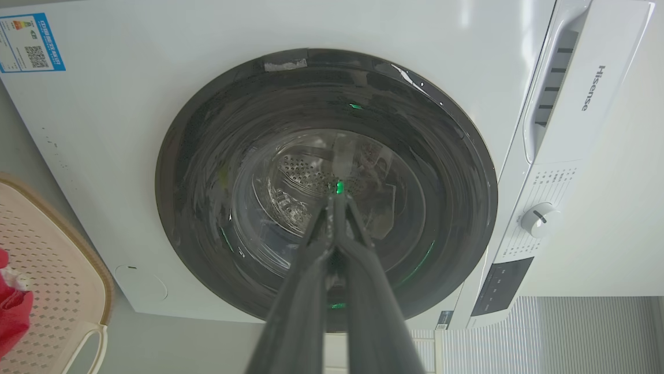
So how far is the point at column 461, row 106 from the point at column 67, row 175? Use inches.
25.2

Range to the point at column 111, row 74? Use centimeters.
38.2

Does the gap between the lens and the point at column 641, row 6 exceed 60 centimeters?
no

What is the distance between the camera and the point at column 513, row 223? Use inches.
18.6

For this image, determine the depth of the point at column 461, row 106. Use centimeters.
36.3

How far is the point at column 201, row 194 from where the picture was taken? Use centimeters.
43.7

